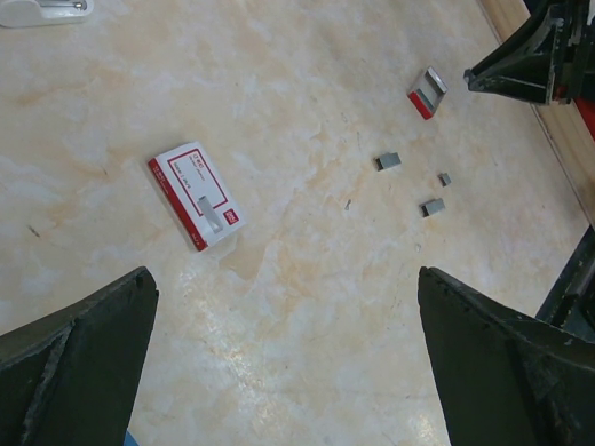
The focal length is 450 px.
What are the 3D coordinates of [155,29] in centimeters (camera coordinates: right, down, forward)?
(-10.7, -14.5, 32.9)

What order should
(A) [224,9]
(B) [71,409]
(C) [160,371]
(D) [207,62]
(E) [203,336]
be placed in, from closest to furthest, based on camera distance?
(B) [71,409]
(C) [160,371]
(E) [203,336]
(D) [207,62]
(A) [224,9]

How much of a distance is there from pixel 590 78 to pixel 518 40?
0.341m

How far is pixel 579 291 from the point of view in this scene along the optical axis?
2.079ft

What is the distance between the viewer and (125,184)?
0.925 ft

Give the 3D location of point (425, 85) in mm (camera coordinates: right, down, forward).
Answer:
(153, -166, 540)

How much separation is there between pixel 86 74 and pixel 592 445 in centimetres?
31.3

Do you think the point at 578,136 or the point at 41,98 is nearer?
the point at 41,98

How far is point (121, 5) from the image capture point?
317mm

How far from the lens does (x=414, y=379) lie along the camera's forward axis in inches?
15.49

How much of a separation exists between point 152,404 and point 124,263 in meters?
0.084

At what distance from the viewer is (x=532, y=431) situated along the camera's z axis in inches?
3.15

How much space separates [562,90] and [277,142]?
0.910 ft

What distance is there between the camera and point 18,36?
26.6 cm

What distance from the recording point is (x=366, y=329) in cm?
37.5

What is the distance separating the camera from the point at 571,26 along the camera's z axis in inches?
14.68

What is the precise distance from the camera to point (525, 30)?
16.74 inches

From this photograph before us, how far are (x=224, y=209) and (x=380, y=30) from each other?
13.18 inches

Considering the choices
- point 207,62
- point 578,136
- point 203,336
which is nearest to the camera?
point 203,336

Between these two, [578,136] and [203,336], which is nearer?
[203,336]

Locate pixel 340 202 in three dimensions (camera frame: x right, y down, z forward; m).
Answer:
(0.038, -0.018, 0.398)

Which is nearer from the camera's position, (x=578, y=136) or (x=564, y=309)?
(x=564, y=309)

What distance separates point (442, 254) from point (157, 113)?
0.315 m
